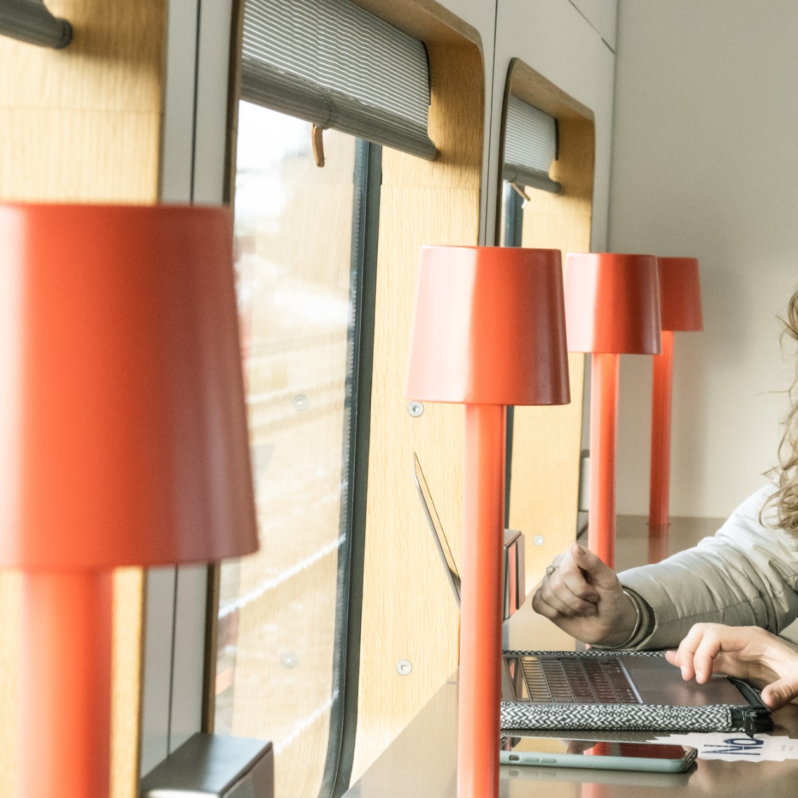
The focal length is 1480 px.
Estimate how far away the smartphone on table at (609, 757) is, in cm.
160.4
